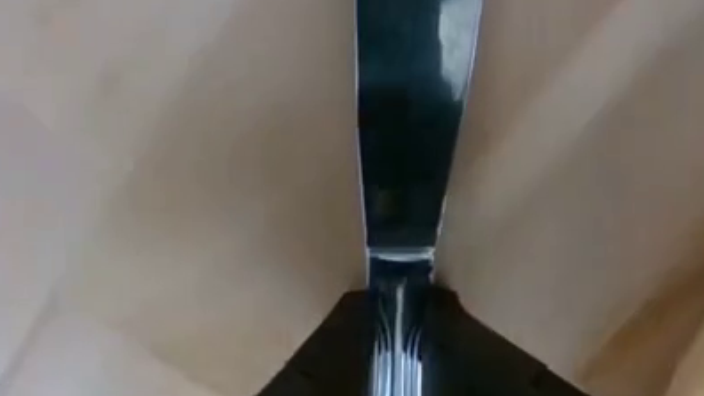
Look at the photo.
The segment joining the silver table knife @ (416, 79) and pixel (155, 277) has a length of 5.8 centimeters.
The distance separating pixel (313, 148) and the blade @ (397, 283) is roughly 2.7 centimeters.
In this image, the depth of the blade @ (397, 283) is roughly 9.7 centimeters.
